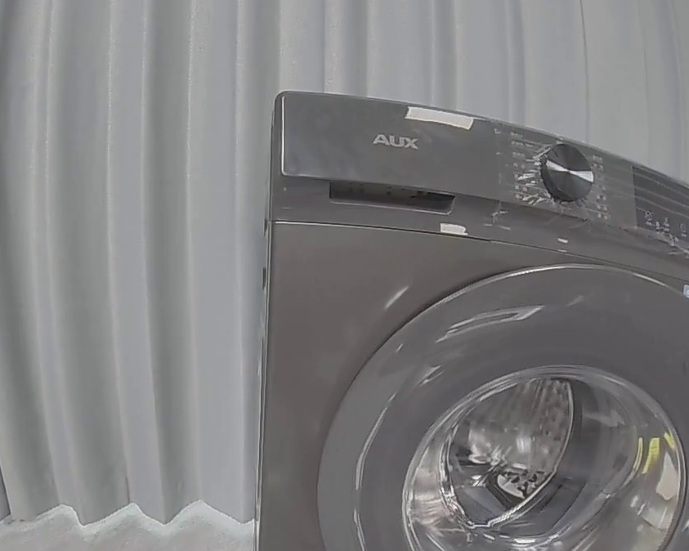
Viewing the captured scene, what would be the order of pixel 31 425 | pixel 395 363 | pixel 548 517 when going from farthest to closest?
pixel 31 425 → pixel 548 517 → pixel 395 363

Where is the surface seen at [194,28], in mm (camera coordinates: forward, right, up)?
(884, -299, 567)

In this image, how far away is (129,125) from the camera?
0.829 m

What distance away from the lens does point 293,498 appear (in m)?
0.417

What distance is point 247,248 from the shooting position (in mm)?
883

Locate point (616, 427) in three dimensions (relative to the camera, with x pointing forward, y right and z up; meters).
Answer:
(0.500, 0.364, -0.171)

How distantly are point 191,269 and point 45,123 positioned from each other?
1.496ft

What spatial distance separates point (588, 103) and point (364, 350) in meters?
1.042

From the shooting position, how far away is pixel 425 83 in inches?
37.27

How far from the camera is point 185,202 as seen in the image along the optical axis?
0.901m

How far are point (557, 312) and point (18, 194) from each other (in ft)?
3.331

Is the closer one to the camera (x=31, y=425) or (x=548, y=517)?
(x=548, y=517)

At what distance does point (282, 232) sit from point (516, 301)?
234mm

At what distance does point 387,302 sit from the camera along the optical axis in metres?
0.424

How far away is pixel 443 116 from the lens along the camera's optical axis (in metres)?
0.427

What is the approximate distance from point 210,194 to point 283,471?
0.647 m

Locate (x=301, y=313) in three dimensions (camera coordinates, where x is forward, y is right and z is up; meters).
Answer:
(0.411, -0.041, -0.036)

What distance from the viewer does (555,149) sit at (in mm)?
440

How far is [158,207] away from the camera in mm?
857

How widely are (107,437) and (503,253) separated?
0.940 metres

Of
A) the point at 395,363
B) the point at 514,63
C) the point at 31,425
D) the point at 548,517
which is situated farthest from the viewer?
the point at 514,63

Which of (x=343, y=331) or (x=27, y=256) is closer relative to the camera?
(x=343, y=331)
